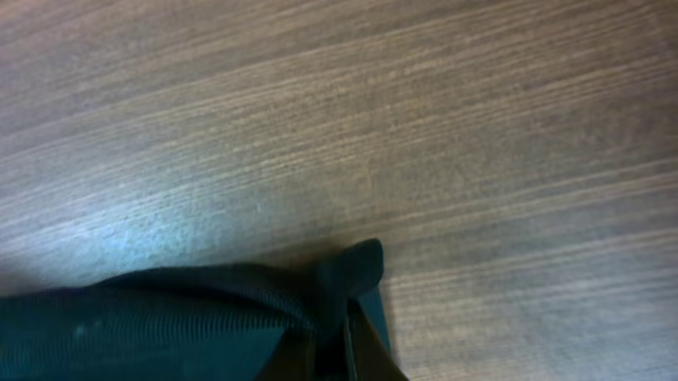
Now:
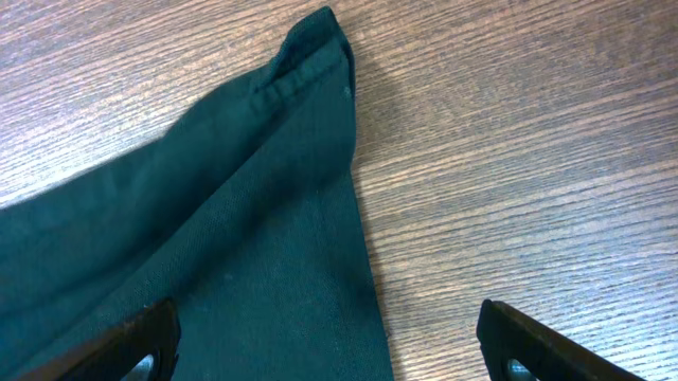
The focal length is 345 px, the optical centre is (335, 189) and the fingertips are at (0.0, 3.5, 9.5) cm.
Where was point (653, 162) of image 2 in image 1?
[636, 232]
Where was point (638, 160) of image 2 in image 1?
[623, 229]
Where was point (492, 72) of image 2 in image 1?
[498, 145]
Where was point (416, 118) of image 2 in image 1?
[432, 179]
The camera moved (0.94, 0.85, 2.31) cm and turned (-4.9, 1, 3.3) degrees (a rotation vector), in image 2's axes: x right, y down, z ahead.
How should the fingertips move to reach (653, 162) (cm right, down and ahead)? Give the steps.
Match in image 1: (636, 232)
Lens distortion: small
With the camera's turn undone = (636, 232) rotated by (4.9, -1, -3.3) degrees = (625, 185)
Shift in x = 625 − 653 = -28 px
Pixels from centre = 625 − 335 = 290 px
Depth = (focal length × move right − pixels from centre × move ahead) / shift = (345 × 0.94 − 290 × 2.31) / (-28) = (324.3 − 669.9) / (-28) = -345.6 / (-28) = 12.3 cm
Right of the camera ≈ 11.5 cm
Down from the camera ≈ -1.0 cm
From the fingertips = (right, down, depth) − fingertips = (11.5, -1.0, 12.3) − (0.0, 3.5, 9.5) = (11.5, -4.5, 2.8) cm
Between the fingers? no
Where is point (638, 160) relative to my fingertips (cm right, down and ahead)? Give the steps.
Match in image 1: (623, 229)
Lens distortion: small
With the camera's turn undone = (623, 229) rotated by (4.9, -1, -3.3) degrees = (613, 183)
Shift in x = 613 − 638 = -25 px
Pixels from centre = 613 − 335 = 278 px
Depth = (focal length × move right − pixels from centre × move ahead) / shift = (345 × 0.94 − 278 × 2.31) / (-25) = (324.3 − 642.18) / (-25) = -317.88 / (-25) = 12.7 cm
Right of the camera = (x − centre x) × depth / focal length = (638 − 335) × 12.7 / 345 = 11.2 cm
Down from the camera = (y − centre y) × depth / focal length = (160 − 189) × 12.7 / 345 = -1.1 cm
From the fingertips = (right, down, depth) − fingertips = (11.2, -1.1, 12.7) − (0.0, 3.5, 9.5) = (11.2, -4.6, 3.2) cm
Between the fingers? no
